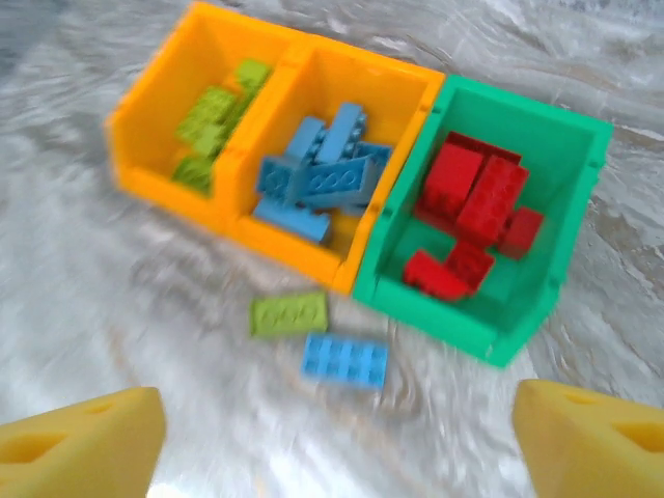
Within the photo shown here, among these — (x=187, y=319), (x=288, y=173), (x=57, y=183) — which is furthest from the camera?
(x=57, y=183)

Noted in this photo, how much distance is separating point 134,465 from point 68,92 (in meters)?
0.512

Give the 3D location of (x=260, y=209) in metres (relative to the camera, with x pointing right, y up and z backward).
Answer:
(-0.060, 0.034, -0.337)

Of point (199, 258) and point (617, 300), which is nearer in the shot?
point (617, 300)

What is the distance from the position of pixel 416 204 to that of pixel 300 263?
106 mm

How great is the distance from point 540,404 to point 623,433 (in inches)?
0.60

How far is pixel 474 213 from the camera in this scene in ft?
0.988

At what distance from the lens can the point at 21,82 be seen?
0.475 metres

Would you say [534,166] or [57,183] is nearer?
[534,166]

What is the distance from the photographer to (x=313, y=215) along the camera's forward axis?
13.13 inches

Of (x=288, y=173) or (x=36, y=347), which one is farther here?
(x=36, y=347)

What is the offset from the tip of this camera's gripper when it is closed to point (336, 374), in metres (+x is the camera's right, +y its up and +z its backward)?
(0.001, -0.059, -0.212)

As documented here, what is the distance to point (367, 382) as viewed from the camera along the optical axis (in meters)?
0.300

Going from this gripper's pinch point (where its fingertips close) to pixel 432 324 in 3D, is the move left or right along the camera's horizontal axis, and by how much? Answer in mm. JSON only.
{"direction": "right", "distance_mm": 69}

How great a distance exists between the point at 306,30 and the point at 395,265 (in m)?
0.284

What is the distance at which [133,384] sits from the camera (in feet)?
1.125

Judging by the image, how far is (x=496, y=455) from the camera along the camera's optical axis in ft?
0.953

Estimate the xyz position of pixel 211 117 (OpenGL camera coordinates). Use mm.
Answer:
(-119, 128, -392)

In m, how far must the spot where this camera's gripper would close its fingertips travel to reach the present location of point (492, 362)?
0.222

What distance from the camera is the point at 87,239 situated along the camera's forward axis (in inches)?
15.53

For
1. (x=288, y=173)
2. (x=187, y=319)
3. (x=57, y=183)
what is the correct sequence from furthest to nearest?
(x=57, y=183), (x=187, y=319), (x=288, y=173)

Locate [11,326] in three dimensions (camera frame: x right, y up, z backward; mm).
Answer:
(-302, -72, -376)

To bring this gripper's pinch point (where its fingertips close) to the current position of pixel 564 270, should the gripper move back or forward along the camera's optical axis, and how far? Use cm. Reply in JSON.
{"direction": "forward", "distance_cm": 15.7}

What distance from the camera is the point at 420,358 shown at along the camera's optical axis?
1.046 feet

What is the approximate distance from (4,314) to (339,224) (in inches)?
12.97

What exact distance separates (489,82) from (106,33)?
0.445 meters

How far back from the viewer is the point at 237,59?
399 millimetres
